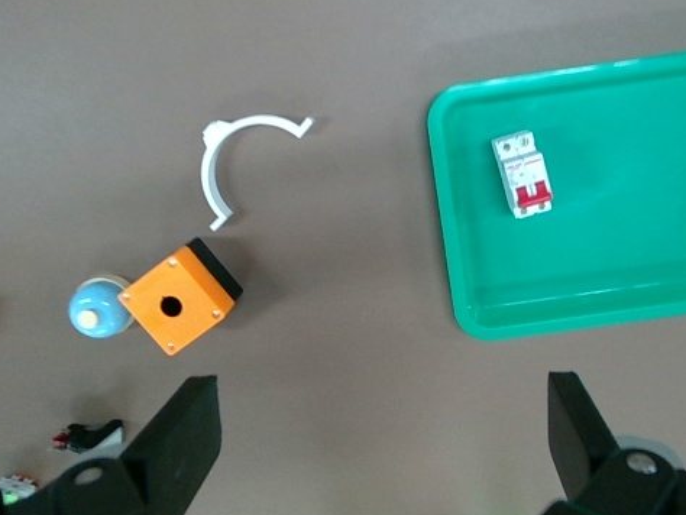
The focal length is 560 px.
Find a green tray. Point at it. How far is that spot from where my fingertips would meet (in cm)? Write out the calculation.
Where the fingertips would meet: pixel (383, 384), depth ≈ 16.4 cm
Green tray: pixel (656, 145), depth ≈ 56.5 cm
Ahead = object depth - fingertip depth = 56.5 - 16.4 = 40.1 cm
Right of the fingertips ≈ 25.0 cm
Down from the fingertips ≈ -9.5 cm
Total distance = sqrt(ahead^2 + right^2 + down^2) = sqrt(40.1^2 + 25.0^2 + (-9.5)^2) = 48.2 cm
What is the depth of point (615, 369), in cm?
61.7
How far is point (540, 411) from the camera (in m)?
0.628
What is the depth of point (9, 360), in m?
0.623
